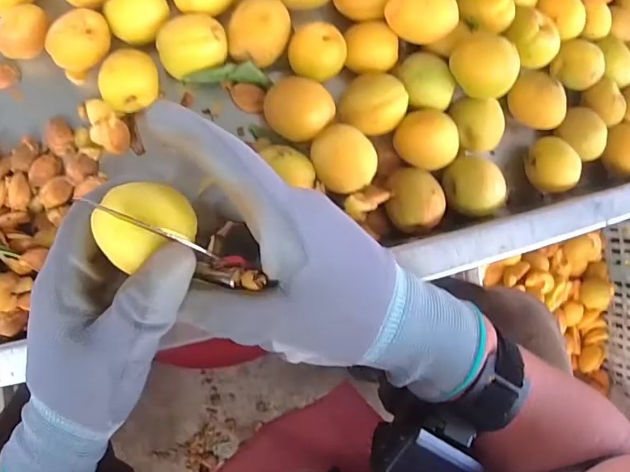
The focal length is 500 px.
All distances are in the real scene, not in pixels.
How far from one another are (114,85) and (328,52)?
13.9 centimetres

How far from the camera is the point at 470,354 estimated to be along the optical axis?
229mm

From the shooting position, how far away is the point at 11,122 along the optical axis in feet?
1.02

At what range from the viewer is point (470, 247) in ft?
1.06

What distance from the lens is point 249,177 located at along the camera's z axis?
0.657 feet

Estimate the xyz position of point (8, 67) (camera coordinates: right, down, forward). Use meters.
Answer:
(-0.219, -0.124, 0.294)

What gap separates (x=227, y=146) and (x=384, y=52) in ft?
0.57

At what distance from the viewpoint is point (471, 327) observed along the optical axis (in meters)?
0.23

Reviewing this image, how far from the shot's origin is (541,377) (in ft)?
0.85

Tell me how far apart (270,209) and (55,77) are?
0.759 ft

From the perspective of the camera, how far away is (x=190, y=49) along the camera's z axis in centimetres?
29.4

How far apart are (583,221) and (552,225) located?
3.3 cm

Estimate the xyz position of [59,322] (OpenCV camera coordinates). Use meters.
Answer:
(-0.113, 0.038, 0.197)

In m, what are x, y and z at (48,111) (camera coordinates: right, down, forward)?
(-0.191, -0.091, 0.315)

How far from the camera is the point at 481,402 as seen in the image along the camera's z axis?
238 mm

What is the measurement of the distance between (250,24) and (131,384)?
0.745ft

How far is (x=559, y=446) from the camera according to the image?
0.829 feet
